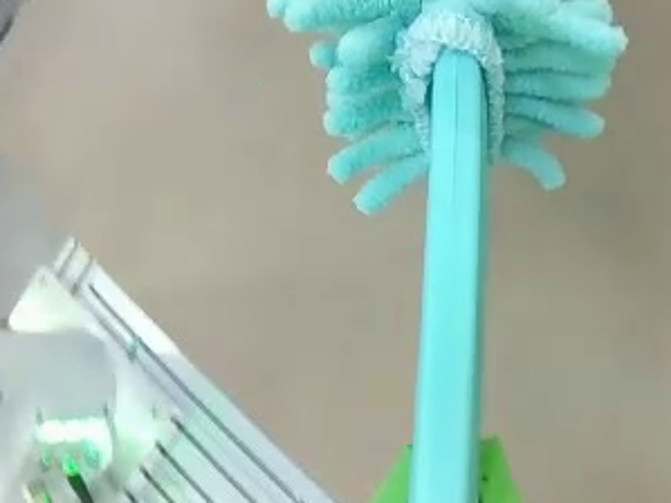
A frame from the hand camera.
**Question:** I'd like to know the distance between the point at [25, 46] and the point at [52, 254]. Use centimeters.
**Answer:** Approximately 118.3 cm.

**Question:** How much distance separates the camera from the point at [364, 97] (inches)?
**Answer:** The depth is 6.4 in.

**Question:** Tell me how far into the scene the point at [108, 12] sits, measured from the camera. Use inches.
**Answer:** Maybe 26.3 in.

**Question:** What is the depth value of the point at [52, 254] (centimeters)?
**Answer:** I'd estimate 182.0 cm.

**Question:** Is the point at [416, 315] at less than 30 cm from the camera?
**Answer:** No

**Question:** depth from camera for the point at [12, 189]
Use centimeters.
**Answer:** Roughly 194.5 cm.

